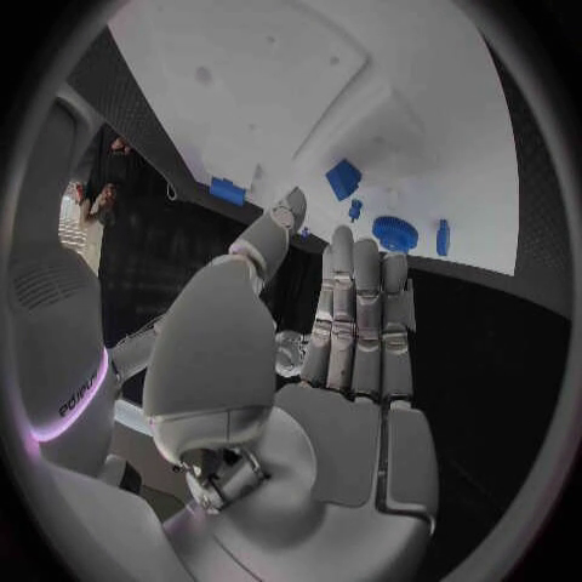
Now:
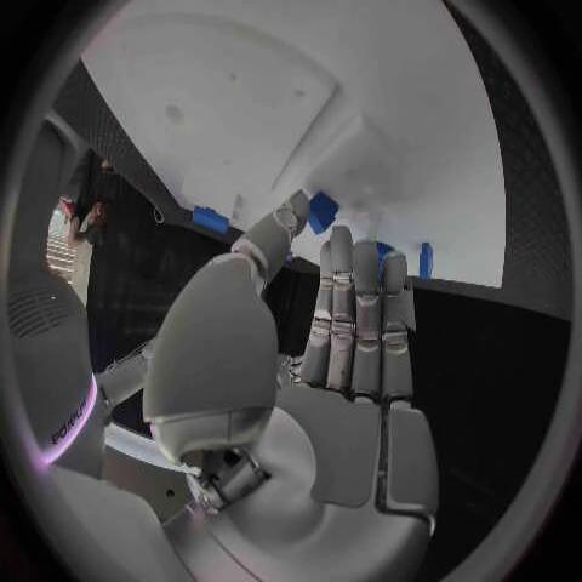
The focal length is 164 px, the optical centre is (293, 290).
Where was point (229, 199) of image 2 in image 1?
[249, 169]
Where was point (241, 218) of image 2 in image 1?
[258, 192]
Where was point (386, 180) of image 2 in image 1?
[409, 149]
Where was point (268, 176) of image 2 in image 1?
[293, 142]
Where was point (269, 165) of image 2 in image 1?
[296, 131]
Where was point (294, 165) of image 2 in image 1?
[319, 133]
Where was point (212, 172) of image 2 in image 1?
[235, 139]
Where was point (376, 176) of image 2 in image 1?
[400, 145]
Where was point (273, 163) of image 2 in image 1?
[300, 128]
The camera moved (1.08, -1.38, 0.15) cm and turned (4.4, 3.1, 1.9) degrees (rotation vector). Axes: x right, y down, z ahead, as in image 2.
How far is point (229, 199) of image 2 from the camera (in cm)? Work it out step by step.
In image 1: (249, 169)
Lens distortion: too large to triangulate
Estimated depth ~ 17.8 cm
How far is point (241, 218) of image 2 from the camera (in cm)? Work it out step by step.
In image 1: (258, 192)
Lens distortion: too large to triangulate
Estimated depth ~ 26.0 cm
